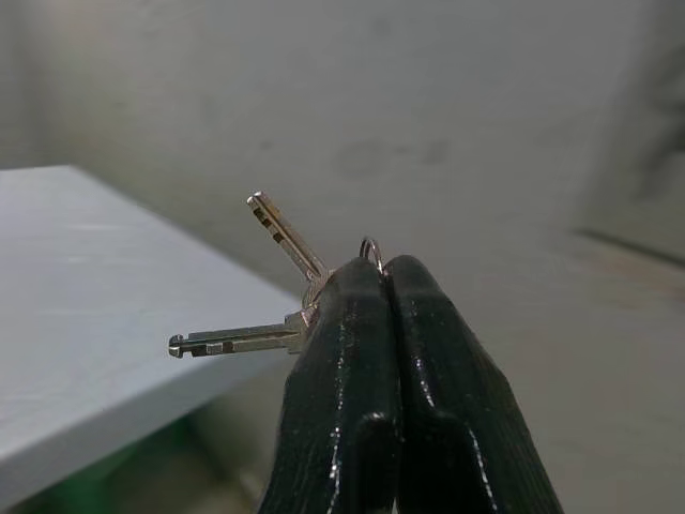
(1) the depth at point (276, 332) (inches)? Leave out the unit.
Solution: 4.2
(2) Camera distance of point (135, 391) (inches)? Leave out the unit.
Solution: 12.6
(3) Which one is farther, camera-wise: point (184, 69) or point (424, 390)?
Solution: point (184, 69)
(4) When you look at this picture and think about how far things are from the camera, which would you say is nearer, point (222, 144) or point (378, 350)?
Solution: point (378, 350)
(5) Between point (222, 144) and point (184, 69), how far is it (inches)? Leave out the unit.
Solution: 6.8
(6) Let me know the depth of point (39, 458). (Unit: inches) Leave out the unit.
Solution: 10.7
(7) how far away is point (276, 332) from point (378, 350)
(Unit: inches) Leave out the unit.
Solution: 1.8
